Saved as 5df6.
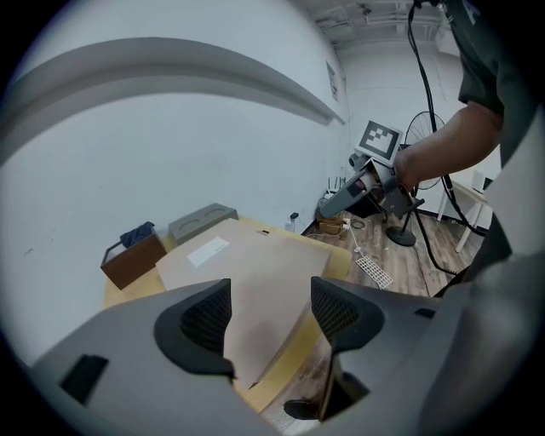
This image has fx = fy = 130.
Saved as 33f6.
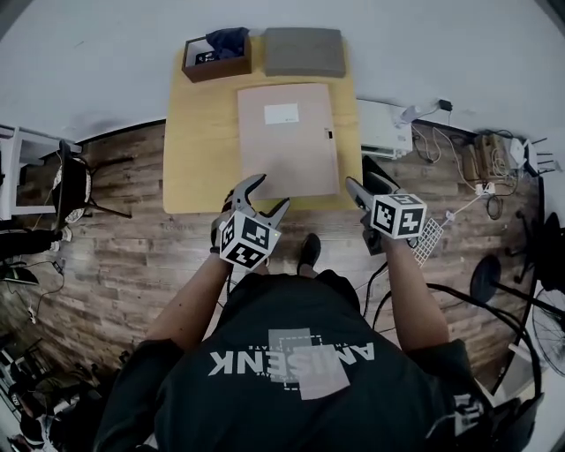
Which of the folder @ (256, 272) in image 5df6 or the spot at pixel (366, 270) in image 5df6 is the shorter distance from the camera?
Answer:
The folder @ (256, 272) in image 5df6.
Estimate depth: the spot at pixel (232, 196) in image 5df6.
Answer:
Around 67.8 centimetres.
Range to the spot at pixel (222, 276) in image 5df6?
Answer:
Around 21.6 centimetres.
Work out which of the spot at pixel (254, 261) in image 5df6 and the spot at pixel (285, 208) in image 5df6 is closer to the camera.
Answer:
The spot at pixel (254, 261) in image 5df6.
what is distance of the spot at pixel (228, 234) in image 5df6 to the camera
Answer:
Around 32.9 centimetres.
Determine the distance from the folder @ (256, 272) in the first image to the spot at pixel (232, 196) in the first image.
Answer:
Around 54.3 centimetres.
